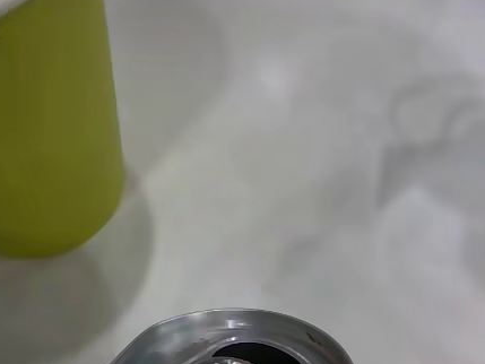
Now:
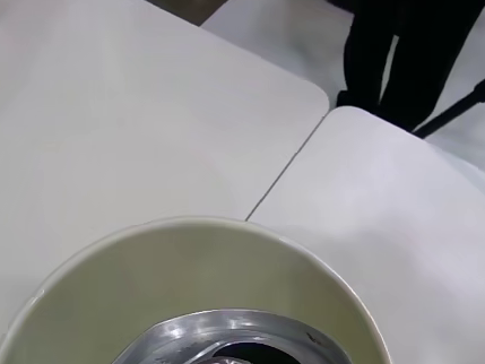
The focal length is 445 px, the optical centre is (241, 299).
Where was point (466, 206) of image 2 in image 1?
out of view
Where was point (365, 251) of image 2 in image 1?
out of view
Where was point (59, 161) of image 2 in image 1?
out of view
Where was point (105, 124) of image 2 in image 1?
out of view
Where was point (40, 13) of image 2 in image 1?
out of view
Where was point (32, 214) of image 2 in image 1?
out of view
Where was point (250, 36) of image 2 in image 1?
out of view
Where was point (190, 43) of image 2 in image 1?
out of view
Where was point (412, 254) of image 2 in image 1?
out of view
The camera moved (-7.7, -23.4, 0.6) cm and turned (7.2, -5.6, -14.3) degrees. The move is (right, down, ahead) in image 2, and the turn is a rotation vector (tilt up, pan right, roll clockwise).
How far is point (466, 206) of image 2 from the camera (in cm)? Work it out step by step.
In image 1: out of view, so can't triangulate
Estimated depth ~ 58.1 cm
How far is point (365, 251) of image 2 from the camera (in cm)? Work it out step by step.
In image 1: out of view, so can't triangulate
Estimated depth ~ 53.7 cm
